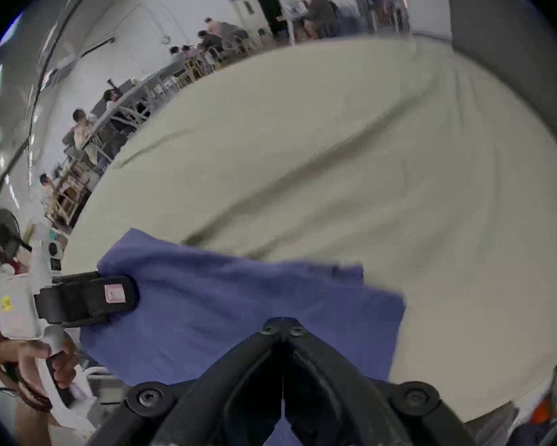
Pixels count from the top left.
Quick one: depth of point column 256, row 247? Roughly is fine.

210mm, roughly.

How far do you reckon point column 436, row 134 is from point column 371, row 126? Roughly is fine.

Somewhere around 112mm.

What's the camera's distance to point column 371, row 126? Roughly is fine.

The depth is 255mm.

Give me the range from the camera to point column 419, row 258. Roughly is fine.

About 151mm.

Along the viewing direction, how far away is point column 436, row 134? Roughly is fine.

It's about 214mm away.

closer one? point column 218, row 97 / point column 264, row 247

The closer one is point column 264, row 247.

